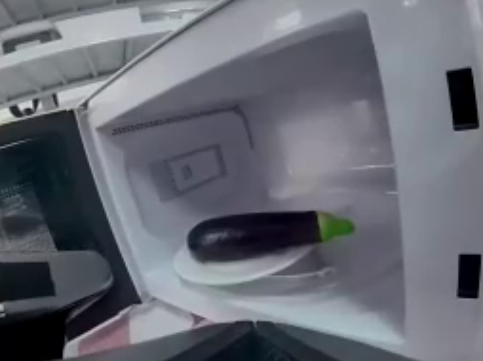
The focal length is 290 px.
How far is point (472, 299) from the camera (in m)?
0.112
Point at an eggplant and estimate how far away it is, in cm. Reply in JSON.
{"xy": [232, 236], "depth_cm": 26.1}
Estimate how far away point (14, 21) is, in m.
1.164
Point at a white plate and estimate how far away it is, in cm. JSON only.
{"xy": [208, 274], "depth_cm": 25.2}
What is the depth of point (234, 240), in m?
0.260
